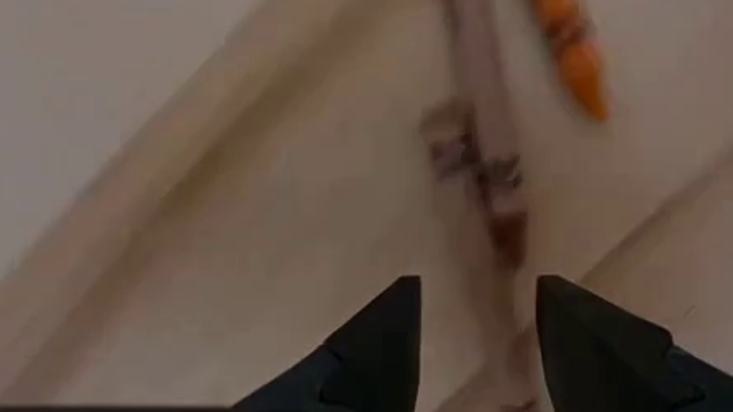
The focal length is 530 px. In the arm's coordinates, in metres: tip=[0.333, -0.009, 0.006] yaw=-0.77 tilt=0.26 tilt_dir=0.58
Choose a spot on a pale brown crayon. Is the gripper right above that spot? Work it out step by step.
Pale brown crayon: at (486, 247)
Where the gripper would land: (478, 288)
Error right in the picture ≈ 0.002 m
Error up in the picture ≈ 0.010 m
Picture right, in the arm's axes = (cos(yaw), sin(yaw)) = (cos(-0.77), sin(-0.77)) = (0.718, -0.696)
Picture up, in the arm's axes = (-sin(yaw), cos(yaw)) = (0.696, 0.718)
Move = error right × picture right + error up × picture up = 0.002 × (0.718, -0.696) + 0.010 × (0.696, 0.718) = (0.008, 0.006) m
Target = tip + move = (0.333, -0.009) + (0.008, 0.006) = (0.341, -0.003) m
Distance to move = √(0.008² + 0.006²) = 0.010 m
Lined up (within 0.02 m)? 0.010 < 0.02, so yes
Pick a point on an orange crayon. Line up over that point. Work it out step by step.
Orange crayon: at (556, 10)
Where the gripper would land: (478, 288)
Error right in the picture ≈ 0.015 m
Error up in the picture ≈ 0.061 m
Picture right, in the arm's axes = (cos(yaw), sin(yaw)) = (cos(-0.77), sin(-0.77)) = (0.718, -0.696)
Picture up, in the arm's axes = (-sin(yaw), cos(yaw)) = (0.696, 0.718)
Move = error right × picture right + error up × picture up = 0.015 × (0.718, -0.696) + 0.061 × (0.696, 0.718) = (0.053, 0.033) m
Target = tip + move = (0.333, -0.009) + (0.053, 0.033) = (0.386, 0.024) m
Distance to move = √(0.053² + 0.033²) = 0.062 m
Lined up to begin with (within 0.02 m)? 0.062 ≥ 0.02, so no
